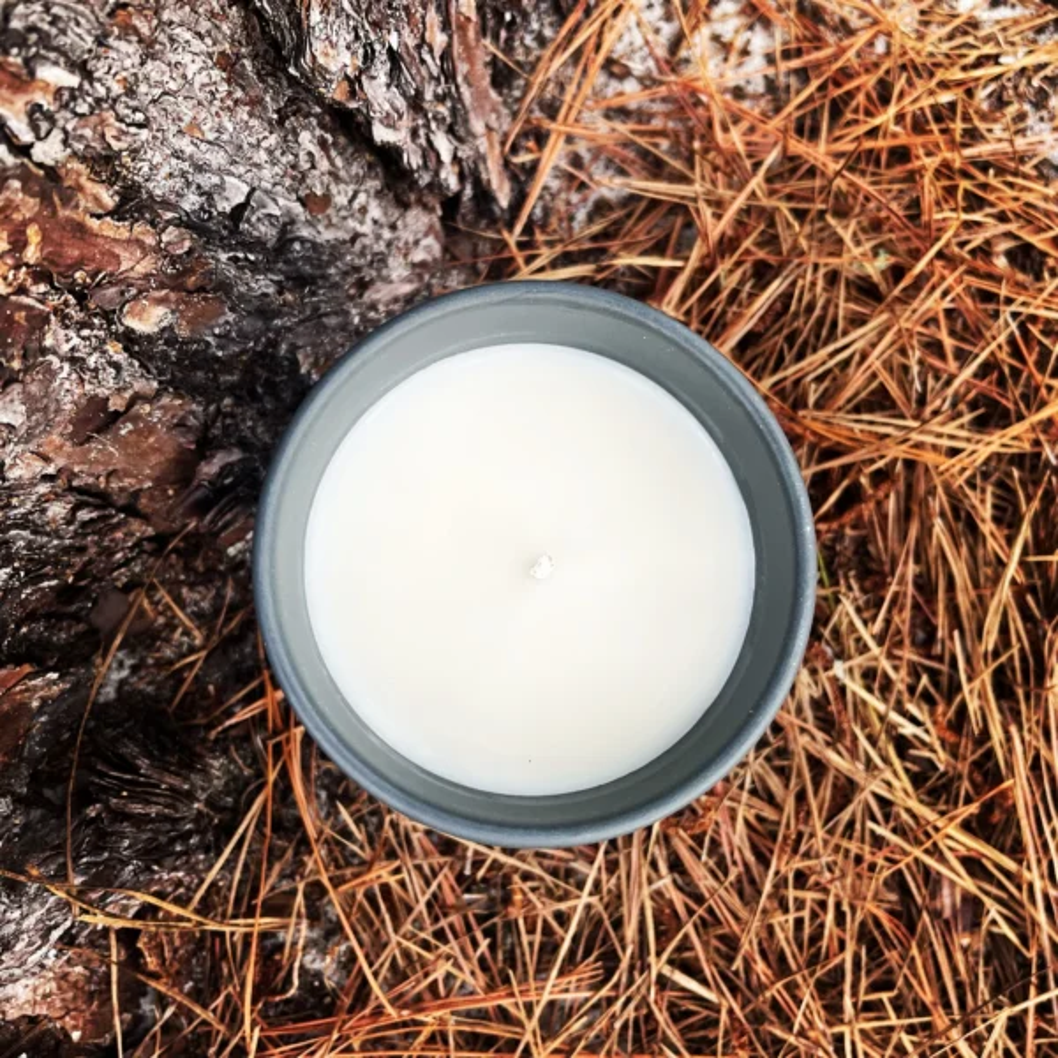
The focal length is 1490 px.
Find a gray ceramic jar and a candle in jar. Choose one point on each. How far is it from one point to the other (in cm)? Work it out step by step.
Gray ceramic jar: pixel (709, 409), depth: about 24.1 cm
Candle in jar: pixel (528, 570), depth: about 23.9 cm
Gap across the image: about 3.9 cm
Depth gap = 24.1 - 23.9 = 0.2 cm
Straight-line distance = sqrt(gap across the image^2 + depth gap^2) = sqrt(3.9^2 + 0.2^2) = 3.9 cm
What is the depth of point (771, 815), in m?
0.277
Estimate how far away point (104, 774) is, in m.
0.247
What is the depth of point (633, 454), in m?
0.242
